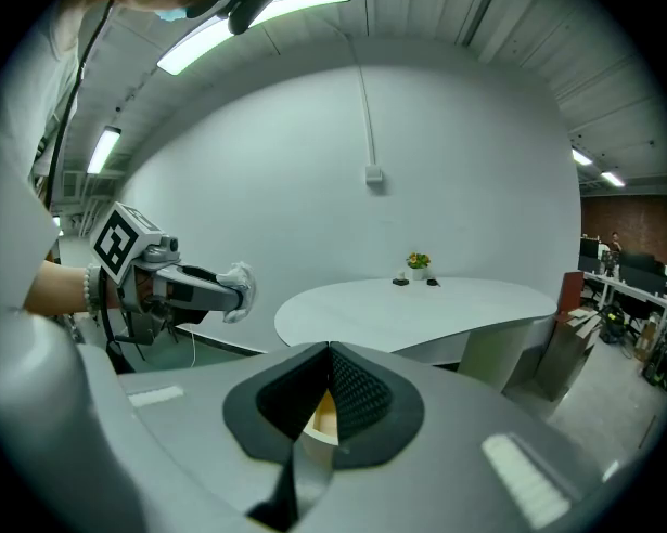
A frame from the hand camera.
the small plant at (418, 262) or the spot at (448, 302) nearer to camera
Should be the spot at (448, 302).
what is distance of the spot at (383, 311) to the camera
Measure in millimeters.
I'd say 552 mm.
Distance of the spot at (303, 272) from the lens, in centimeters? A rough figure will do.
Depth: 100 cm.
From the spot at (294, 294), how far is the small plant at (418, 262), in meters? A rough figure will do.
roughly 0.76 m
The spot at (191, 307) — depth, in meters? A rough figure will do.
Looks like 0.14 m.
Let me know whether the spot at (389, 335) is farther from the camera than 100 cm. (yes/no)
no
